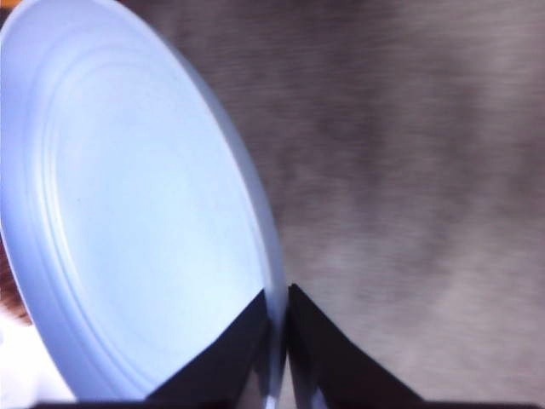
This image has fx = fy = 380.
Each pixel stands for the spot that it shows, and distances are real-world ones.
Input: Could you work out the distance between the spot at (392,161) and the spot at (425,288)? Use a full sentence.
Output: As the crow flies, the spot at (392,161) to the spot at (425,288) is 0.058 m.
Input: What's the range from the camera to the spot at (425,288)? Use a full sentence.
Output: The range from the camera to the spot at (425,288) is 0.170 m.
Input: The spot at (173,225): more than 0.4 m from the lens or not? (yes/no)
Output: No.
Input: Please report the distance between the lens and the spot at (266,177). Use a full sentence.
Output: The photo places the spot at (266,177) at a depth of 0.216 m.
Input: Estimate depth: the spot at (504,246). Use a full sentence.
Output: Relative to the camera, the spot at (504,246) sits at a depth of 0.152 m.
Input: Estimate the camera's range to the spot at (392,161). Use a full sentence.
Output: From the lens, the spot at (392,161) is about 0.175 m away.
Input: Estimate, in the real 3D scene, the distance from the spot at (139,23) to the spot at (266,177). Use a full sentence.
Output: The vector from the spot at (139,23) to the spot at (266,177) has a length of 0.118 m.
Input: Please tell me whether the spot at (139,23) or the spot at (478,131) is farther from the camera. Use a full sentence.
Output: Of the spot at (139,23) and the spot at (478,131), the one farther from the camera is the spot at (478,131).
